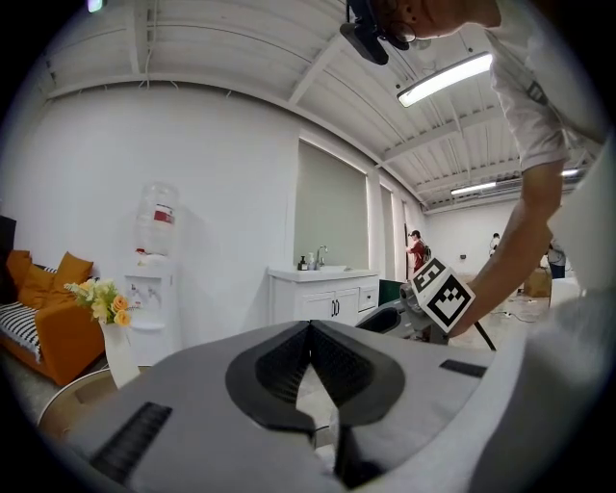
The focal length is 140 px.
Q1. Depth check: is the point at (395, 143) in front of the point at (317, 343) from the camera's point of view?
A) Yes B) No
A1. B)

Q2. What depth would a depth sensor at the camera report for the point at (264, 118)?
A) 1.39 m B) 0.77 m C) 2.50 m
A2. A)

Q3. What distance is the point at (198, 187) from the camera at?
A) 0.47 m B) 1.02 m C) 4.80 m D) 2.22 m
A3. B)

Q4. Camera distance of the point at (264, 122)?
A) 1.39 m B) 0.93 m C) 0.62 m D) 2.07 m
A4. A)

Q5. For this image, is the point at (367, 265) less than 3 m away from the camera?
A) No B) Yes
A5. B)

